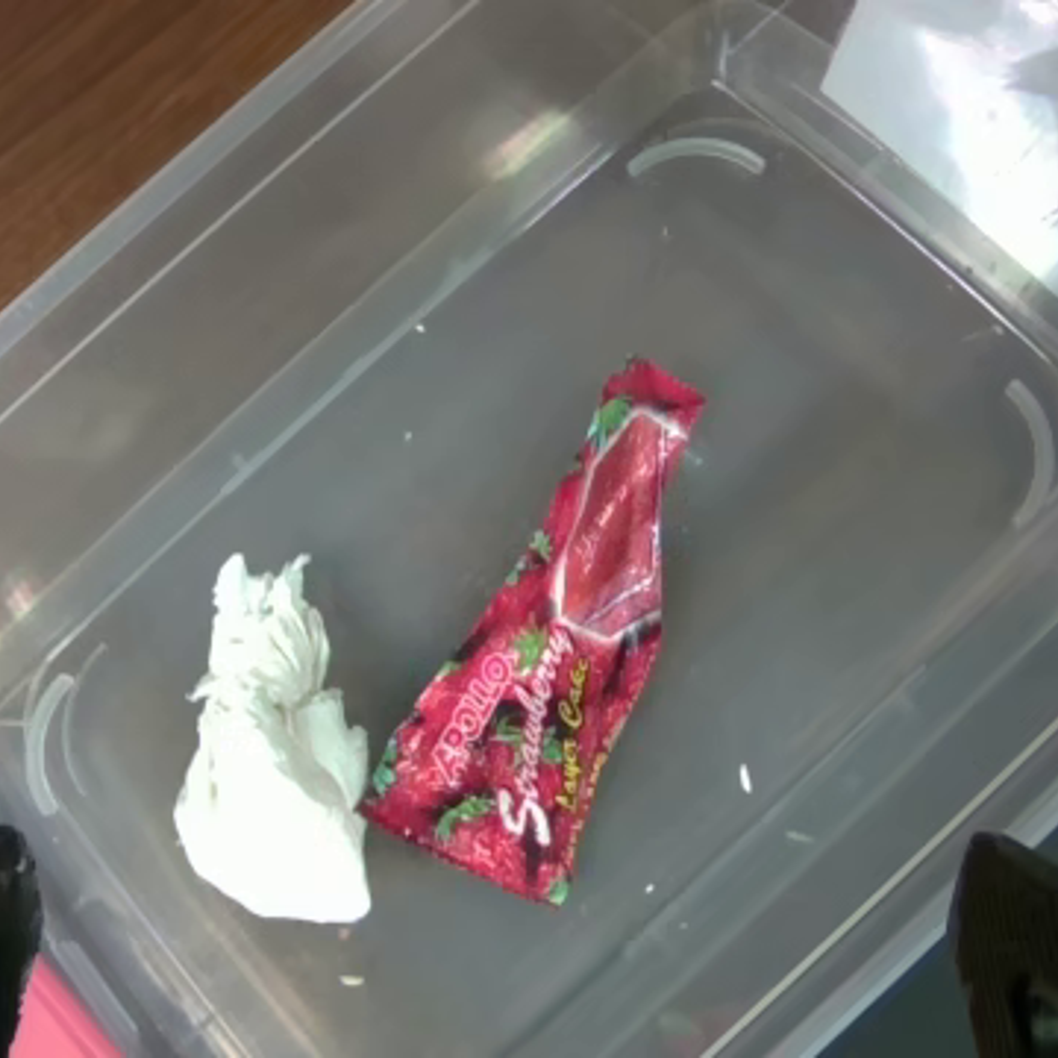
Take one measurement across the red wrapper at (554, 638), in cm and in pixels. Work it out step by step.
True span ≈ 14.2 cm
Opposite edges: (457, 866), (667, 374)
Span in pixels = √((667 - 457)² + (866 - 374)²) = 535 px
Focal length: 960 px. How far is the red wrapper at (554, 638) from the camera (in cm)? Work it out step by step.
Distance = focal length · true span / span in pixels = 960 · 14.2 / 535 = 25.5 cm
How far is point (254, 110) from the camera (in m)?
0.194
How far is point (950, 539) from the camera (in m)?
0.255
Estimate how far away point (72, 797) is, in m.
0.269
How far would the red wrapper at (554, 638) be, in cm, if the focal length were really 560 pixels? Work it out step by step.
Distance = focal length · true span / span in pixels = 560 · 14.2 / 535 = 14.9 cm
